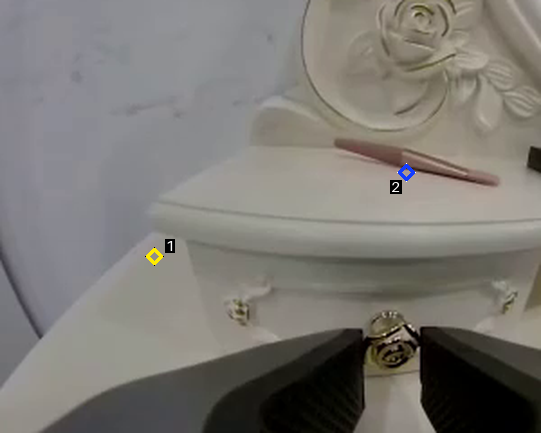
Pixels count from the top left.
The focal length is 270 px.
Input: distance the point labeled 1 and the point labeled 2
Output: ~0.228 m
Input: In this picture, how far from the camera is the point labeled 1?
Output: ~0.262 m
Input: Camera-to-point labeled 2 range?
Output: ~0.139 m
